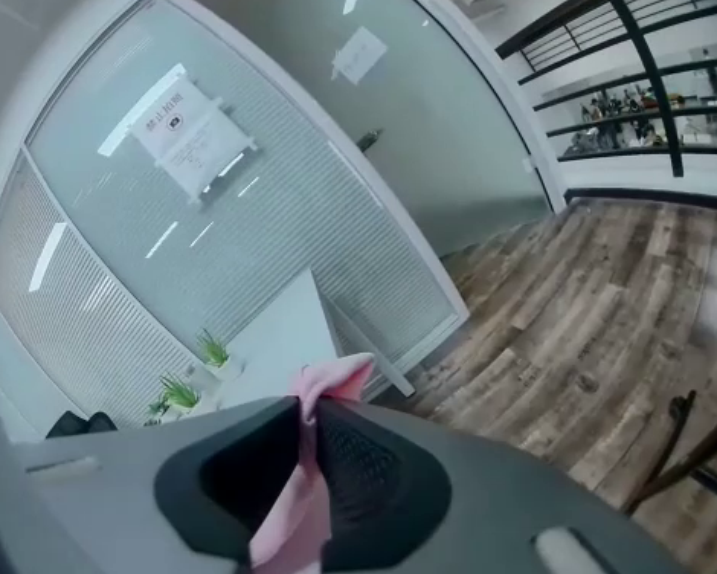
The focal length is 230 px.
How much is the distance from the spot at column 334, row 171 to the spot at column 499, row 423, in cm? The distance is about 113.5 cm.
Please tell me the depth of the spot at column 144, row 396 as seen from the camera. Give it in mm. Depth: 846 mm.
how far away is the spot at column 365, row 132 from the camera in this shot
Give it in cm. The spot at column 365, row 132 sits about 136.2 cm away.
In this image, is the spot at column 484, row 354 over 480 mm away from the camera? Yes.
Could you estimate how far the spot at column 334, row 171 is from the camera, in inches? Its depth is about 33.9 in.
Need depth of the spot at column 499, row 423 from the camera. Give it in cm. Roughly 73.7 cm from the viewpoint.
